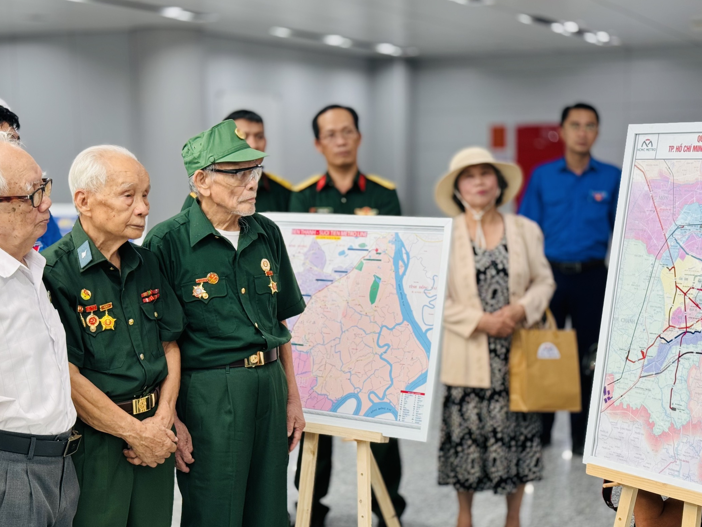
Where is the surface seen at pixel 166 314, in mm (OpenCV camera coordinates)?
(-495, 136, 2229)

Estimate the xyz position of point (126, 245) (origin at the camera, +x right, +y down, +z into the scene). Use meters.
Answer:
(-0.59, -0.05, 2.19)

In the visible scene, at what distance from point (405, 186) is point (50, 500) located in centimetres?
1135

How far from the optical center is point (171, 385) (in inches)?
87.3

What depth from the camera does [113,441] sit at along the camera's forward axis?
2.09 metres

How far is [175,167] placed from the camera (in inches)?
365

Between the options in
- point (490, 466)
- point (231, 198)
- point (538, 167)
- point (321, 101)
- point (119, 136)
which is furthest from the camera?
point (321, 101)

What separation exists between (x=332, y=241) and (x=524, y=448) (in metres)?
1.21

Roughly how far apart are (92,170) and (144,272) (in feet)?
1.00

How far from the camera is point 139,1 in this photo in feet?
25.0

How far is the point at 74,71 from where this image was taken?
9.21m

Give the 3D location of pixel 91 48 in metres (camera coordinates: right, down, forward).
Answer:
(-2.89, -2.39, 9.29)

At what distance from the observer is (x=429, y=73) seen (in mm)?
12833

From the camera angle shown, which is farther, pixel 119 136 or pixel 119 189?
pixel 119 136

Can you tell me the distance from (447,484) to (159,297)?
169 centimetres

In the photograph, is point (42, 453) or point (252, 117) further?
point (252, 117)

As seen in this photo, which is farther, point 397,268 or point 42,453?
point 397,268

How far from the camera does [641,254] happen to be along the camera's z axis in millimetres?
2186

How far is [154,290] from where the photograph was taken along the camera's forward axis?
2.20 meters

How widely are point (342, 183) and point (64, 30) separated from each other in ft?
21.6

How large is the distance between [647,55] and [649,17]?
2850mm

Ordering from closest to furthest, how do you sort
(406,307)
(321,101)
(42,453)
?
(42,453)
(406,307)
(321,101)

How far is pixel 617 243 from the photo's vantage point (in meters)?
2.23
